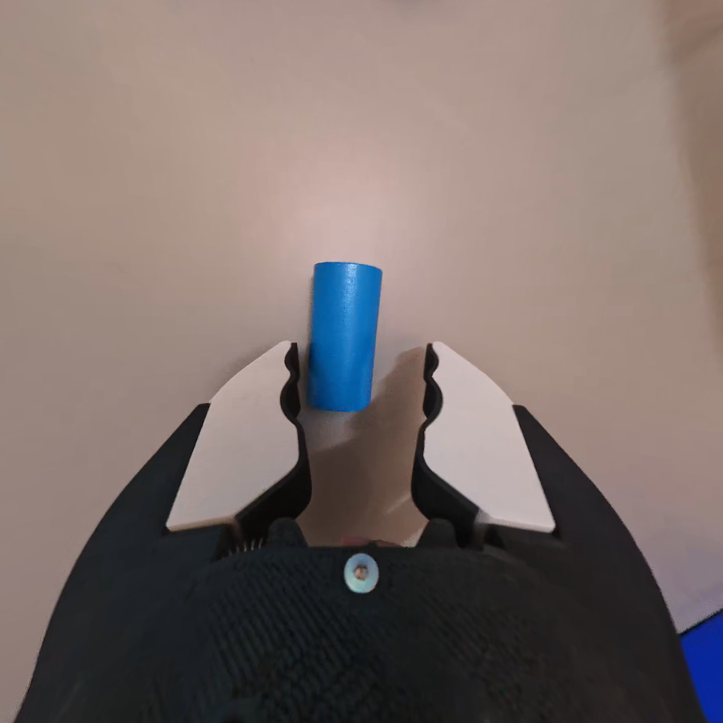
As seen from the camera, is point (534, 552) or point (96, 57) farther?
point (96, 57)

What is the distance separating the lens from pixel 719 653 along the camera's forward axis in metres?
0.200

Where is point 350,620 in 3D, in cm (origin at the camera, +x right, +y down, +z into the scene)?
(-0.2, 3.8, 4.5)

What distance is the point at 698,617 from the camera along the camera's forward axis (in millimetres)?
218

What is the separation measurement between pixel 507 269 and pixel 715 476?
20.4cm

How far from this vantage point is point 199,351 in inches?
5.58

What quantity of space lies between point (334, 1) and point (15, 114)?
0.446ft

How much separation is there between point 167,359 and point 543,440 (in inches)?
5.99

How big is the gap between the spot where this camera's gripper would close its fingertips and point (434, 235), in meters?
0.066

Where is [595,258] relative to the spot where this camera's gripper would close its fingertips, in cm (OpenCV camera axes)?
(12.6, -4.8, 1.9)

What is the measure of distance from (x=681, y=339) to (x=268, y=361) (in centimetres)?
23.5

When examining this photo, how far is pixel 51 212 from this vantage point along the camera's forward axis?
0.125 metres

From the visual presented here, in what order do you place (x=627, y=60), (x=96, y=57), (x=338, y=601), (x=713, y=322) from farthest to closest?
(x=713, y=322), (x=627, y=60), (x=96, y=57), (x=338, y=601)

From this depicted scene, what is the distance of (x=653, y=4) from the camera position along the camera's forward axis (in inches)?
5.83

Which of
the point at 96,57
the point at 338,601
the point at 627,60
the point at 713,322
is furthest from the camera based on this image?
the point at 713,322

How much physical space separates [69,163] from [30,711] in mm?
169

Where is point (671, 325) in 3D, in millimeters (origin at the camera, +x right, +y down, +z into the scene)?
(181, -21, 177)

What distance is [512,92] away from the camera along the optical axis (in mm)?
145

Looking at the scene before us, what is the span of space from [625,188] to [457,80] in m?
0.105

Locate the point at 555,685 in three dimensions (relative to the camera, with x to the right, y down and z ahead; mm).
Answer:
(25, 42, 39)

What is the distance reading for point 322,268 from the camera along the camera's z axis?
123 millimetres

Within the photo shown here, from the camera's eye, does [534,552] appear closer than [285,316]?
Yes

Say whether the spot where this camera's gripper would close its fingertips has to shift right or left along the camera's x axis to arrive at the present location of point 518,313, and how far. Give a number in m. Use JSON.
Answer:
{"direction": "right", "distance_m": 0.084}

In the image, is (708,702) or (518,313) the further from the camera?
(708,702)

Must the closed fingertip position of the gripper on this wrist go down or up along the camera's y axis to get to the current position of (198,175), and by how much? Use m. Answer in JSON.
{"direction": "up", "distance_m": 0.073}

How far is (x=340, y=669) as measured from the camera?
0.132 ft

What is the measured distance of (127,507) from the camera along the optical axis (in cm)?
6.3
